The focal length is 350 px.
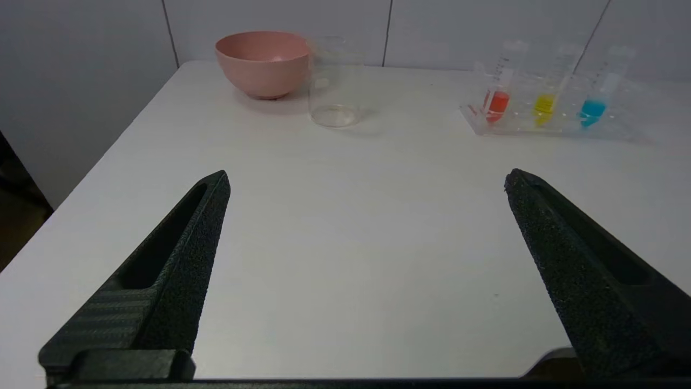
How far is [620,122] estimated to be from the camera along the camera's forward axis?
540mm

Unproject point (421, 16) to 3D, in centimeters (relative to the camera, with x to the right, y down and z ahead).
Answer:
(14.6, -32.3, 63.9)

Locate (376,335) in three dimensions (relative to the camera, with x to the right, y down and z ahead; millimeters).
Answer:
(27, 111, 269)

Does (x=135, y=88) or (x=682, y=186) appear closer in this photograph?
(x=682, y=186)

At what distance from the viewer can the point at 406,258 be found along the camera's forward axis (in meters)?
0.327

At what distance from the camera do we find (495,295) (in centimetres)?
30.1

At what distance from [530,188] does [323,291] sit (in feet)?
0.723

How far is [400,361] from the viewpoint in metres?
0.254

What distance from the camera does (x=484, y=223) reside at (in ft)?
1.199

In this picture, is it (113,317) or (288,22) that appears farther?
(288,22)

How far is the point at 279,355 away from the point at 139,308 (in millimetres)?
209

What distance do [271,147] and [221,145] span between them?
6.4cm

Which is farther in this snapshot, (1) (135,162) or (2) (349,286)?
(1) (135,162)

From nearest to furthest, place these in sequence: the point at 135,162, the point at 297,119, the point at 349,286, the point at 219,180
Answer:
1. the point at 219,180
2. the point at 349,286
3. the point at 135,162
4. the point at 297,119

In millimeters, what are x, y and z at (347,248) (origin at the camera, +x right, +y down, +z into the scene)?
(5, 54, 332)

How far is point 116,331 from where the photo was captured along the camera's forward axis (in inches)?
2.52

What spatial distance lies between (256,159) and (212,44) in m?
0.362

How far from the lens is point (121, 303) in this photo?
70 millimetres

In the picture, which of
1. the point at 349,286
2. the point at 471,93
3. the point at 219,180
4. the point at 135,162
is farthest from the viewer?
the point at 471,93

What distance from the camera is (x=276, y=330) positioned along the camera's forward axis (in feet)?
0.879

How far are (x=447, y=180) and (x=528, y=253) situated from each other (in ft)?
0.397

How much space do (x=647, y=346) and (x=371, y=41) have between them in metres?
0.682

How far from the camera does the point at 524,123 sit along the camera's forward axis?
51.0 cm
